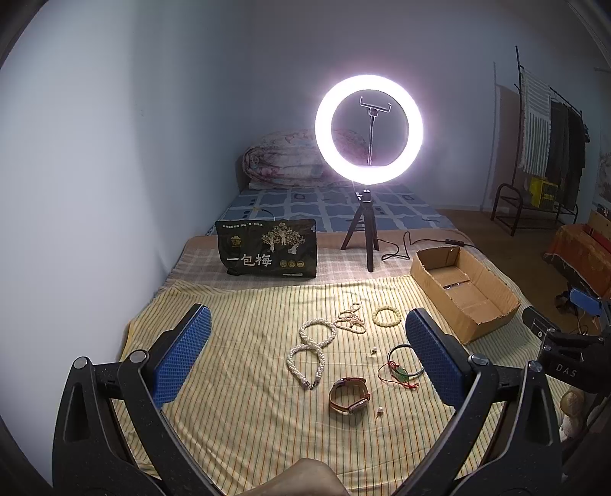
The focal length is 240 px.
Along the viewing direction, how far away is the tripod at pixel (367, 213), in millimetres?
577 millimetres
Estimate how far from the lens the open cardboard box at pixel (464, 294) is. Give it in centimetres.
46.4 centimetres
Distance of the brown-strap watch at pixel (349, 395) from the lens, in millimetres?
298 millimetres
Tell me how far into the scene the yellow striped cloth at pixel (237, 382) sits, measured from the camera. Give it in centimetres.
31.6 centimetres
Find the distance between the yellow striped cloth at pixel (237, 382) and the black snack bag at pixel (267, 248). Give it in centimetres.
31.0 centimetres
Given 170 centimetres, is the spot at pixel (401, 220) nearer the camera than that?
yes
